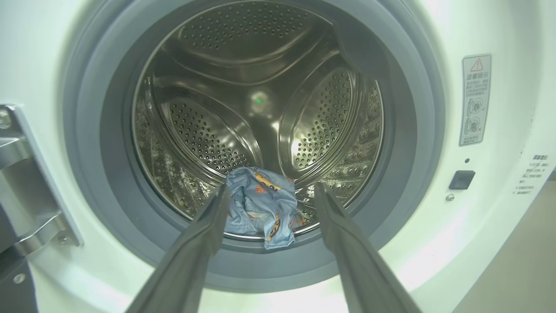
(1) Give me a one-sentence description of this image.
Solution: A two-fingered gripper is in front of an open front-loading washing machine with a blue piece of fabric at the front of its metal drum.
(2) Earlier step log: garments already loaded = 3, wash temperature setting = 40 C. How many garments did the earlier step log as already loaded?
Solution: The log says 3 garments were already loaded.
(3) Which is the more faraway one, the clothes @ (x=260, y=208) or the surface at (x=121, y=100)?
Solution: the clothes @ (x=260, y=208)
(4) At what distance from the camera does the surface at (x=473, y=289) appear? Measure in inches.
Solution: 10.5 inches
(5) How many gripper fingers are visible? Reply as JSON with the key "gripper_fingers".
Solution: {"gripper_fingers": 2}
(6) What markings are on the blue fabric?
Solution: It has orange and yellow printed markings on it.
